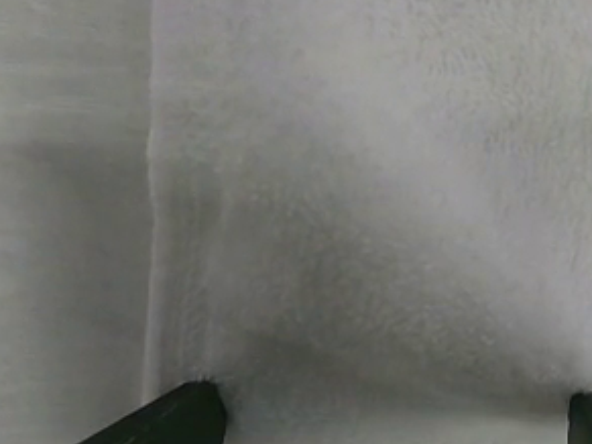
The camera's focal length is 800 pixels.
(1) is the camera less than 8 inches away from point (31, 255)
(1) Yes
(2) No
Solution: (1) Yes
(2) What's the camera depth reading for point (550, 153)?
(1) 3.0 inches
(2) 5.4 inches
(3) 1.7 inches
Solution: (2) 5.4 inches
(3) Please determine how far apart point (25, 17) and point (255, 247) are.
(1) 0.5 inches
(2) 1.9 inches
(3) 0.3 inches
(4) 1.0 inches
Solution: (2) 1.9 inches
